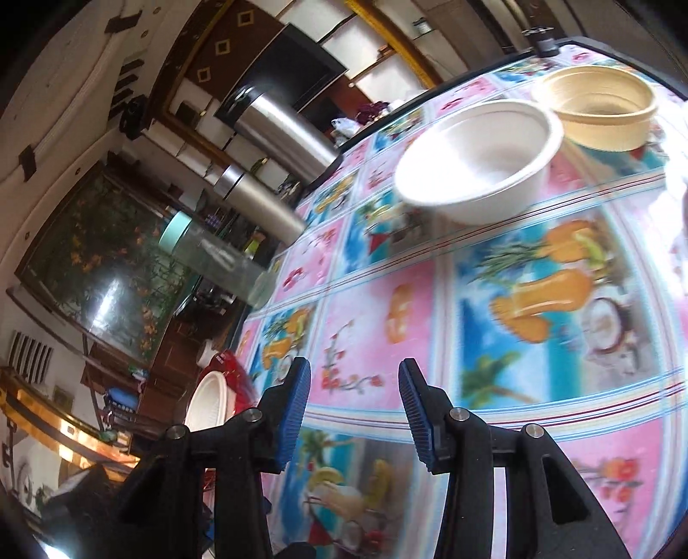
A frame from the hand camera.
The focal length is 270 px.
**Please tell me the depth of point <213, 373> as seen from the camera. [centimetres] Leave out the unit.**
30.0

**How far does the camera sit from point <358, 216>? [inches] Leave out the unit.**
13.8

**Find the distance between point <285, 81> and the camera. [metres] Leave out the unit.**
1.662

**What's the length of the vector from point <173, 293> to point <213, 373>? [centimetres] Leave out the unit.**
304.4

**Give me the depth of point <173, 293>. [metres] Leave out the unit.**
2.648

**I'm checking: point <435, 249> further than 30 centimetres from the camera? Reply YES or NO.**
NO

